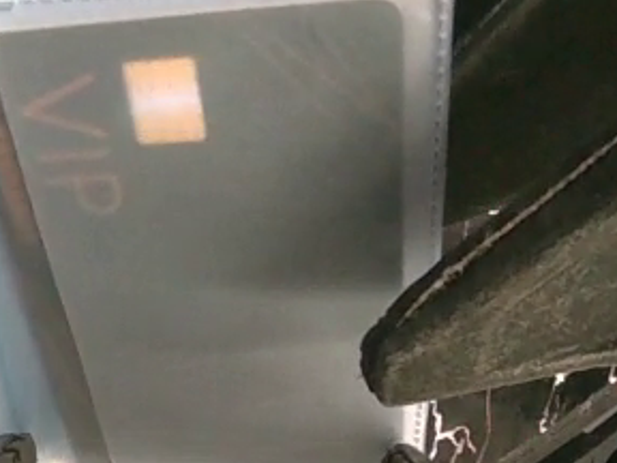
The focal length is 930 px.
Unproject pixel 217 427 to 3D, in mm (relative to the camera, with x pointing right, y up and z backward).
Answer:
(-15, -31, -144)

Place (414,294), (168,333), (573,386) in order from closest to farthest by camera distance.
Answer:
(414,294), (168,333), (573,386)

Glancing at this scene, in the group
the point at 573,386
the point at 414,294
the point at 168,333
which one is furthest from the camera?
the point at 573,386

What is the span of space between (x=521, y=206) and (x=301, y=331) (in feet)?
0.14

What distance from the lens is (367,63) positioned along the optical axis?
0.11m

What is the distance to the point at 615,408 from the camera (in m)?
0.34

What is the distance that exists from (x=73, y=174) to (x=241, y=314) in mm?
30

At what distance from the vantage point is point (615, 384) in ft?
1.06

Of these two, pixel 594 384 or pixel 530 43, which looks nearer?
pixel 530 43

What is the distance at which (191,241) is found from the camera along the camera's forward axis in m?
0.13

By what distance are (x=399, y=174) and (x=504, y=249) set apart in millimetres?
21

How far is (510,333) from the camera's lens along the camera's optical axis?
10.5 cm

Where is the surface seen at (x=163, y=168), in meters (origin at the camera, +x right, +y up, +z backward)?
(-0.019, 0.008, -0.120)

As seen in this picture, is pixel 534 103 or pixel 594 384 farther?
pixel 594 384

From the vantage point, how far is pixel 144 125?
0.12 metres

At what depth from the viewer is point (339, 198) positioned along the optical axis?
0.12m

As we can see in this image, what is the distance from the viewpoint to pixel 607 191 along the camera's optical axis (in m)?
0.10

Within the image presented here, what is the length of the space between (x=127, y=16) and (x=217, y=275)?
37 mm

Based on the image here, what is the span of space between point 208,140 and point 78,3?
22mm

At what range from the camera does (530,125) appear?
0.415 ft

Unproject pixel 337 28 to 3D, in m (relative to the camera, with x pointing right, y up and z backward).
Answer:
(0.003, 0.022, -0.107)

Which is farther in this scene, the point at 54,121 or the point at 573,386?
the point at 573,386
